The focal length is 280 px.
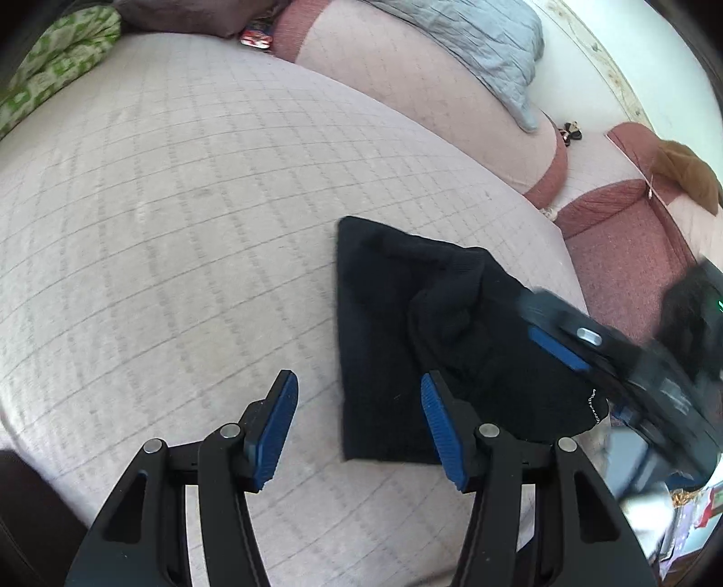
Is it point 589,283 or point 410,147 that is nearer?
point 410,147

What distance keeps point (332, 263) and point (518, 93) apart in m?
0.56

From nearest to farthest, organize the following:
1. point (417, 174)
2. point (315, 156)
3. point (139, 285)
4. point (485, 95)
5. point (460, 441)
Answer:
point (460, 441) → point (139, 285) → point (315, 156) → point (417, 174) → point (485, 95)

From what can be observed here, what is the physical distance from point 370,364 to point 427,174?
29.4cm

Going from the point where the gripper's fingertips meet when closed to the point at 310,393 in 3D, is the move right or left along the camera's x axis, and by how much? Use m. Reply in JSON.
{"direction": "left", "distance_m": 0.029}

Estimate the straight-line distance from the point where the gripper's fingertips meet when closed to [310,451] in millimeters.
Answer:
57

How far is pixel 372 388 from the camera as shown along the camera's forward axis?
17.3 cm

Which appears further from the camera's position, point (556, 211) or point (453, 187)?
point (556, 211)

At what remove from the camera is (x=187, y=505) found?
0.10 metres

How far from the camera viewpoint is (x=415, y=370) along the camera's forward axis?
19.6 centimetres

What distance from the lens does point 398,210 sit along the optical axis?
0.28 m

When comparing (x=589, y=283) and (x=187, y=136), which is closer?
(x=187, y=136)

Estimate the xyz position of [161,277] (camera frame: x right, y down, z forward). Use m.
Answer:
(-0.123, -0.016, 0.139)

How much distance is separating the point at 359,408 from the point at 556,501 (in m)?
0.13

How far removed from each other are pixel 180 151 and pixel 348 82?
1.413 feet

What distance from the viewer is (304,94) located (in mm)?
320

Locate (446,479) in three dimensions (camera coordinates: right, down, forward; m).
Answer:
(0.064, 0.131, 0.170)

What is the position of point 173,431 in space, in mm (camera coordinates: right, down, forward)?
(-96, 66, 109)

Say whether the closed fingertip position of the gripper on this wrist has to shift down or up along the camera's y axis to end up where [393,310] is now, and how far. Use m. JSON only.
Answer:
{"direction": "up", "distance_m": 0.029}

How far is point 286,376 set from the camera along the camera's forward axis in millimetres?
108

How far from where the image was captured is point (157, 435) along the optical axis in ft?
0.34

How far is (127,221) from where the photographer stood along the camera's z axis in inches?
5.43

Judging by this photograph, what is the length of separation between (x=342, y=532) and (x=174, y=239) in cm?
21.6

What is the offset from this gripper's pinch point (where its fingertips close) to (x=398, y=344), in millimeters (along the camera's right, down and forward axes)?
(28, -5, 68)

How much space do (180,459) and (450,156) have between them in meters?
0.54

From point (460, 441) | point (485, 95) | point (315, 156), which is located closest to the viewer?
point (460, 441)

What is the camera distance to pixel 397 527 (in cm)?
13.9
